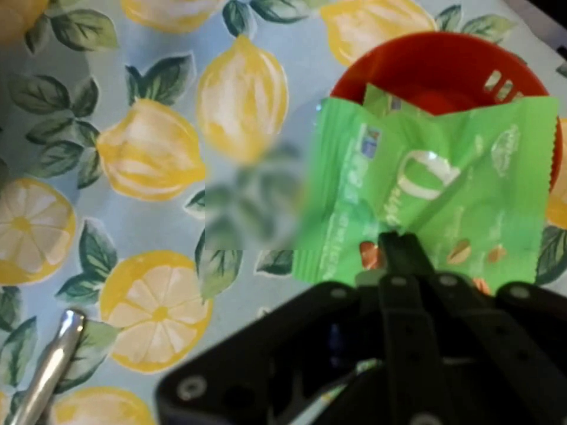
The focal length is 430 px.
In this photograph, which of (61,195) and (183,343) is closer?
(183,343)

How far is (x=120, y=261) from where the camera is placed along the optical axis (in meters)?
0.304

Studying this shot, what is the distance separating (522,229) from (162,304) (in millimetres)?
226

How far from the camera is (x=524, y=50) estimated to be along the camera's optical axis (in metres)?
0.289

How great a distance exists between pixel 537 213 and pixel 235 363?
0.412 ft

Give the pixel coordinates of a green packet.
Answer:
[432,192]

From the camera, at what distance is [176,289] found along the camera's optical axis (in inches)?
11.63

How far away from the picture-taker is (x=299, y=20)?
1.054 ft

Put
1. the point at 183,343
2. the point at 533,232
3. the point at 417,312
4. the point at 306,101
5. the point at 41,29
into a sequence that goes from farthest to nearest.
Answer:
the point at 41,29 → the point at 306,101 → the point at 183,343 → the point at 533,232 → the point at 417,312

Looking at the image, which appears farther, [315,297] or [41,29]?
[41,29]

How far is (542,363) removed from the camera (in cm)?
8.2

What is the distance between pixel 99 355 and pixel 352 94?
23.0cm

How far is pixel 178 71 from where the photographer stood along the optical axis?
0.327 m

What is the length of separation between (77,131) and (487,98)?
284mm

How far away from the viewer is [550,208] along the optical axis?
26.7 centimetres

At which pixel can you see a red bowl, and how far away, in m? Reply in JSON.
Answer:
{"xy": [445, 62], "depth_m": 0.245}

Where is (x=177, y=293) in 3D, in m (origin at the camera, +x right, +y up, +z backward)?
(-0.070, -0.054, -0.295)

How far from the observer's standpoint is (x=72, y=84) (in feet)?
1.111

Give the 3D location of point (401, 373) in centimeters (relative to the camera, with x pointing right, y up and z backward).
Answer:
(2.2, -3.1, -8.1)
